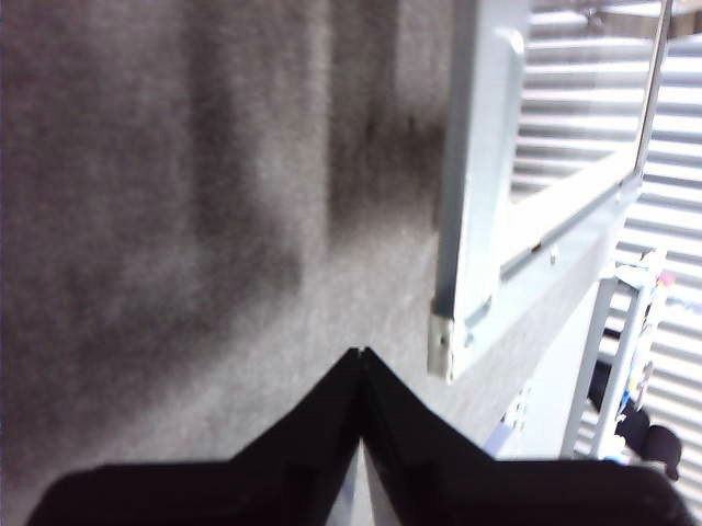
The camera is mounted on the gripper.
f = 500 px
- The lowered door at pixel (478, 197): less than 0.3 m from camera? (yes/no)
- yes
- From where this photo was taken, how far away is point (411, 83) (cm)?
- 17.4 cm
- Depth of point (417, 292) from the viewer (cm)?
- 21.9 cm
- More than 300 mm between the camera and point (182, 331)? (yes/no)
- no
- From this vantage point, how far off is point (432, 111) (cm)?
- 18.9 cm
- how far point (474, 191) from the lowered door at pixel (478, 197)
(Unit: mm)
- 3 mm
